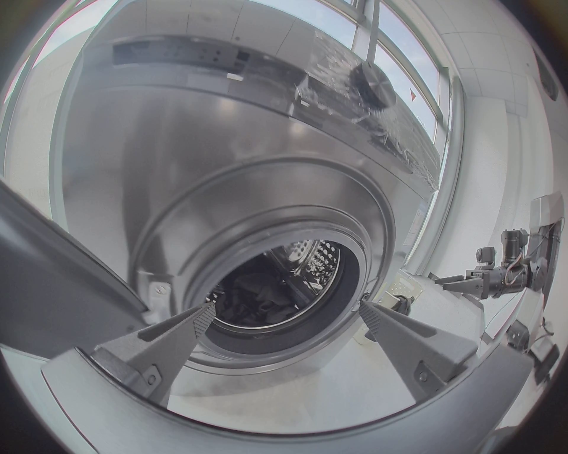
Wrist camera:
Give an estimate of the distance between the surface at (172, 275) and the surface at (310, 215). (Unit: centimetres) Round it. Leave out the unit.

17

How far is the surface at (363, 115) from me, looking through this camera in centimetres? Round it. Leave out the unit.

13

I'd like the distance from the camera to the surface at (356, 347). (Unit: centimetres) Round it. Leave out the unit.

62

